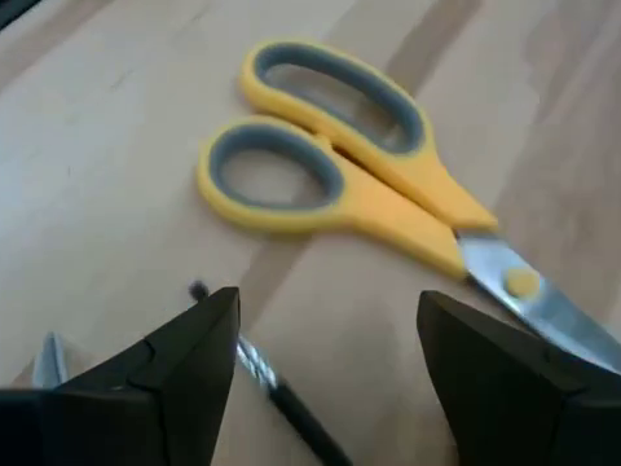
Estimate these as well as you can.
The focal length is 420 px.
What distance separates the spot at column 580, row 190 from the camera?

The spot at column 580, row 190 sits about 15.4 cm away.

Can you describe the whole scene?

A pair of scissors with yellow and grey handles lies on a pale wood-grain surface, its metal blades pointing toward the lower right. Below it is a thin, dark object with a shiny silver section, and the tip of a greyish object shows at the lower left. Two black gripper fingers reach in from the bottom of the view.

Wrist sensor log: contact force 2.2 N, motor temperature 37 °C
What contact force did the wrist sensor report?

The contact force was 2.2 N.

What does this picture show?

A robot gripper's dark jaws are over a light wooden surface with a pair of yellow-handled scissors and a thin black-and-silver tool on it.

